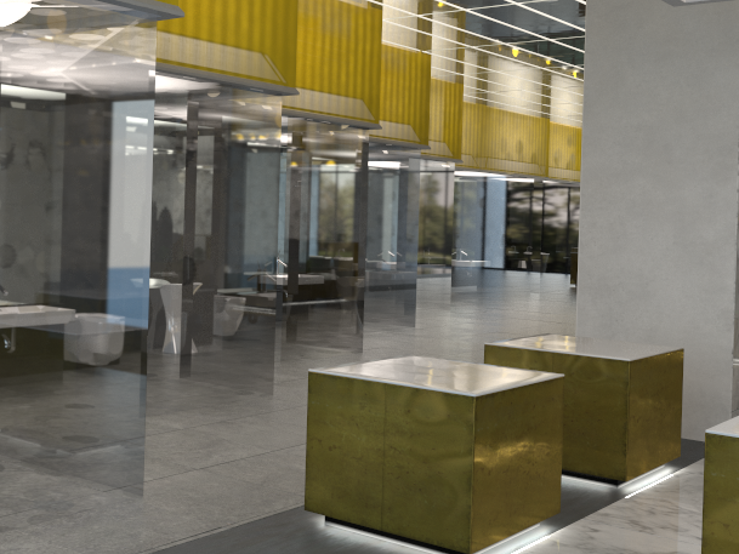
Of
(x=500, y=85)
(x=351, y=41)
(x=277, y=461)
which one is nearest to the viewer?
(x=277, y=461)

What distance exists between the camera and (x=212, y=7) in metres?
11.8

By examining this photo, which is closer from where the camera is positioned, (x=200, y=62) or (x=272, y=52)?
(x=200, y=62)

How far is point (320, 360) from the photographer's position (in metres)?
17.1

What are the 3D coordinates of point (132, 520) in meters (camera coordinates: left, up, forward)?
(1.72, -1.81, 7.57)

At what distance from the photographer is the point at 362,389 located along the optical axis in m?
7.71

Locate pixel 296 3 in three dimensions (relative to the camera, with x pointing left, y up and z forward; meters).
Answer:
(0.89, 3.49, 13.29)

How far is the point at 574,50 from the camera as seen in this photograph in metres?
22.9

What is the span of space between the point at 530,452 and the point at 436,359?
1204 millimetres

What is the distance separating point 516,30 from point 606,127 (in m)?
7.96

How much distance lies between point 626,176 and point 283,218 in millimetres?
10891

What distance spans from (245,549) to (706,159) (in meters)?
7.60

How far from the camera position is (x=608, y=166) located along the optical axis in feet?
42.9

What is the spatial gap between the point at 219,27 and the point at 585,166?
4.59 meters

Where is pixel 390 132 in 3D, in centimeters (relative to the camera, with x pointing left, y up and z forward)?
(-38, 296, 2194)

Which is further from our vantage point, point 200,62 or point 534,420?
point 200,62

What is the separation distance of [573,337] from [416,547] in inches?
173

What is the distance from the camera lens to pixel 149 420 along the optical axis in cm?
1128

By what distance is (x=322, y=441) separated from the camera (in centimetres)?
788

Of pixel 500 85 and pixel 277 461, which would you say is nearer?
pixel 277 461

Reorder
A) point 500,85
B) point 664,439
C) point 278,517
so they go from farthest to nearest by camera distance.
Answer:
point 500,85, point 664,439, point 278,517

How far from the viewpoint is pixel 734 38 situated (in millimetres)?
12398

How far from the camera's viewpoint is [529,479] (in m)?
8.13
